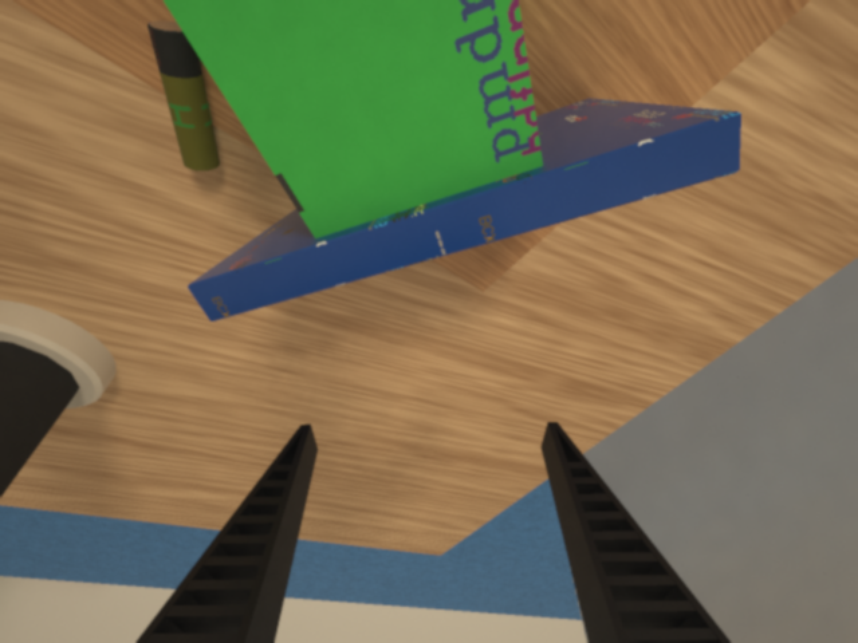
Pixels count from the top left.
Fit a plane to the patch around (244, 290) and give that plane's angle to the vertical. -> 74°
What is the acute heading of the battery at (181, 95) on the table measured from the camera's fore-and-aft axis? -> 10°
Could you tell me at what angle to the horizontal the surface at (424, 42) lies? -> 0°
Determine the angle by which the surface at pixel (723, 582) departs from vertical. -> 0°
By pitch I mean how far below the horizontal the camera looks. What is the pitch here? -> 45°
